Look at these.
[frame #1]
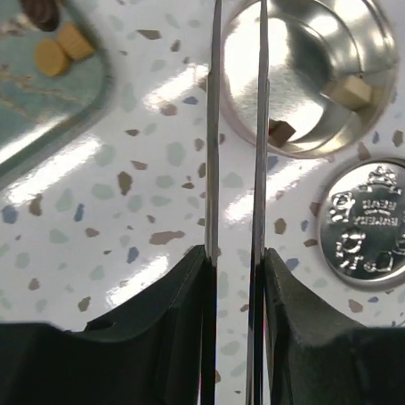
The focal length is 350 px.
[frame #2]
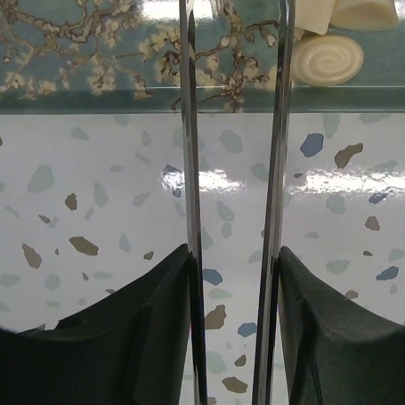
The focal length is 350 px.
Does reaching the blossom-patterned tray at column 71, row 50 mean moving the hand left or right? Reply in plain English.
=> Going by the photo, left.
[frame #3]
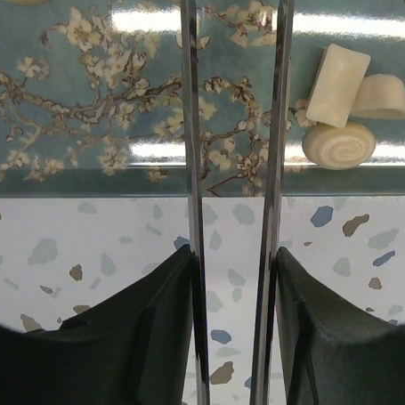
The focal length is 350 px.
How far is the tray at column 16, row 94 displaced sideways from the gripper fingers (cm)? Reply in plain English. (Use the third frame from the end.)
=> It comes to 17.4 cm left.
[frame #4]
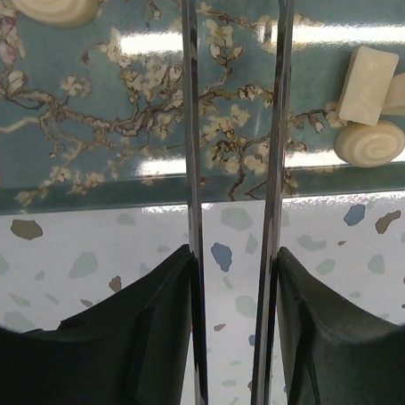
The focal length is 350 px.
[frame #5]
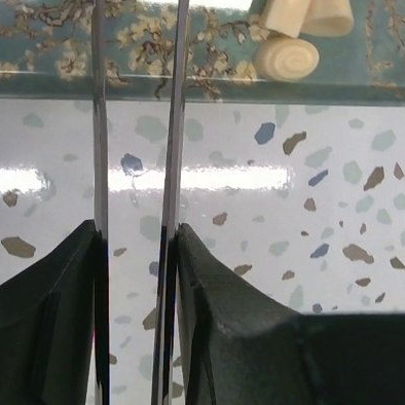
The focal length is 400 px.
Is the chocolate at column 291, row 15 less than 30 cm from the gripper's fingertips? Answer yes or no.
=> yes
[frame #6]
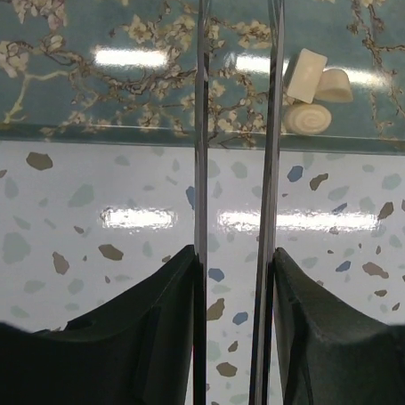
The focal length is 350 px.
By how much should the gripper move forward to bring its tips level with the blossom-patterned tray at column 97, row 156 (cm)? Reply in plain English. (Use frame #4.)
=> That'd be 6.7 cm.
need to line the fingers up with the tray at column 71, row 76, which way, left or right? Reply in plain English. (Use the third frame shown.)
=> Left, judging by the image.
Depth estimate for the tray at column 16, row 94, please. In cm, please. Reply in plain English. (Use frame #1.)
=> Approximately 26.4 cm.
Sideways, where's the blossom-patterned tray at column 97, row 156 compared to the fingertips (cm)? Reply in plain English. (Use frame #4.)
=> Just about 8.0 cm left.
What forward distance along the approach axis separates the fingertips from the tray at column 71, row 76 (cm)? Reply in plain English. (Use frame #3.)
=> 8.2 cm from the fingertips.
